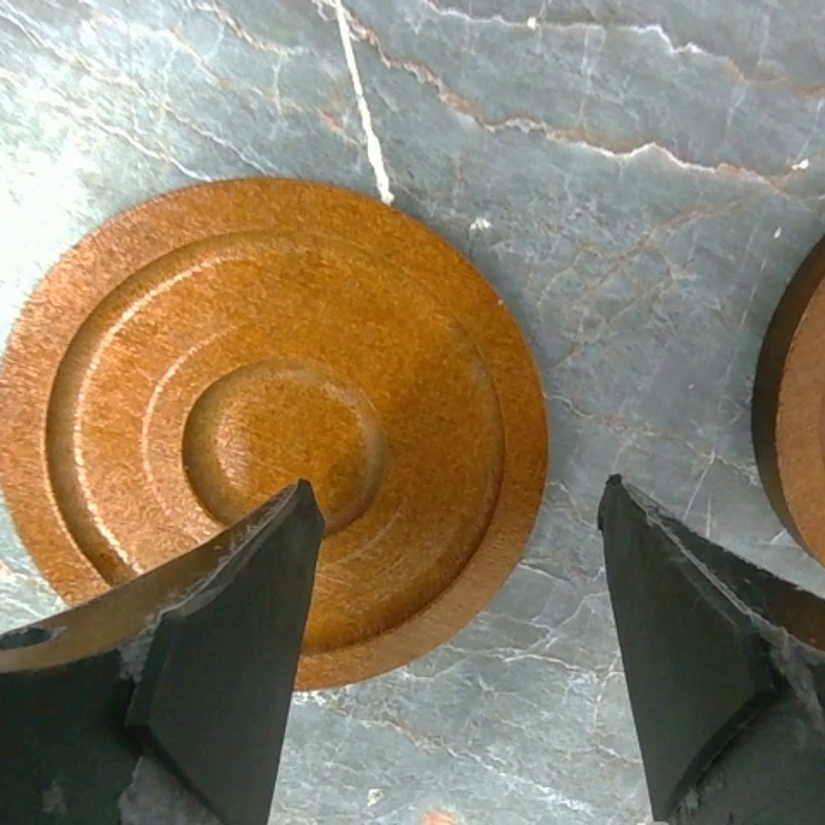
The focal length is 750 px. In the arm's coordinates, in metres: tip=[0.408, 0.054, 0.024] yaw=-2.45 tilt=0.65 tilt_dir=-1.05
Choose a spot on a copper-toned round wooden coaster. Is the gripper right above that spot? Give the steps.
Copper-toned round wooden coaster: at (265, 342)
Going straight down, the gripper lands at: (454, 483)
Gap right in the image: about -0.037 m
Gap up in the image: about 0.032 m
Image right, in the arm's axes = (cos(yaw), sin(yaw)) = (cos(-2.45), sin(-2.45)) = (-0.770, -0.638)
Image up, in the arm's axes = (-sin(yaw), cos(yaw)) = (0.638, -0.770)
Move = gap right * image right + gap up * image up = -0.037 * (-0.770, -0.638) + 0.032 * (0.638, -0.770) = (0.049, -0.001) m
Target = tip + move = (0.408, 0.054) + (0.049, -0.001) = (0.457, 0.053) m
Length of the move = sqrt(0.049^2 + (-0.001)^2) = 0.049 m
Lined up (within 0.02 m)? 0.049 >= 0.02, so no
